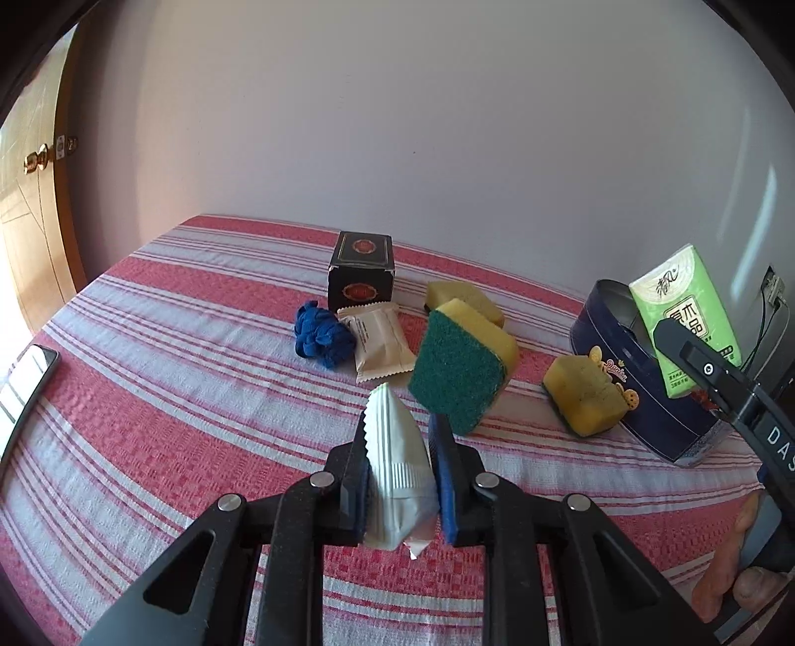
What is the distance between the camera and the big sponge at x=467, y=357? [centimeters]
about 16.1 cm
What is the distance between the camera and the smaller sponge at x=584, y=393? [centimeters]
about 20.0 cm
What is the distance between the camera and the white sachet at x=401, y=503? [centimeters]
about 7.5 cm
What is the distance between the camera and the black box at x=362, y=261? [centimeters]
about 24.9 cm
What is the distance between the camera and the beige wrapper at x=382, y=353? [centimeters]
about 21.4 cm
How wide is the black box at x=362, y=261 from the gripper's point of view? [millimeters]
about 54 mm
